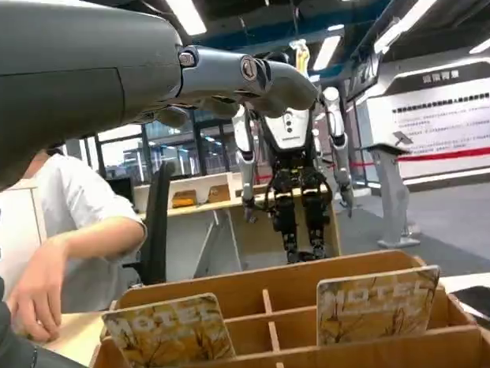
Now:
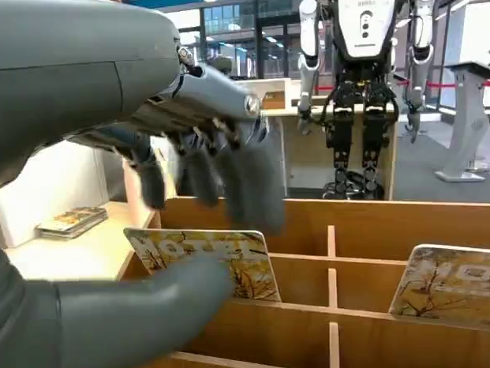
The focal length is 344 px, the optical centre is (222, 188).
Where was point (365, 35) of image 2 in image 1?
[290, 130]
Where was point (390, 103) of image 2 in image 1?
[322, 184]
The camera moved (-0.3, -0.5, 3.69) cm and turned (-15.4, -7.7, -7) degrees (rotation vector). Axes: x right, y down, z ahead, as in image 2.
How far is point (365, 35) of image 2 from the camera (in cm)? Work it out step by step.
In image 1: (290, 130)
Lens distortion: small
Without the rotation = (290, 130) rotated by (15.4, 7.7, 7) degrees = (362, 37)
Parallax in x = 362 - 365 = -3 px, too small to triangulate
Depth ≈ 115.2 cm
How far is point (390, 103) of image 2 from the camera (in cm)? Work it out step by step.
In image 1: (322, 184)
Lens distortion: small
Without the rotation = (322, 184) rotated by (15.4, 7.7, 7) degrees = (385, 103)
Parallax in x = 385 - 390 = -5 px, too small to triangulate
Depth ≈ 136.4 cm
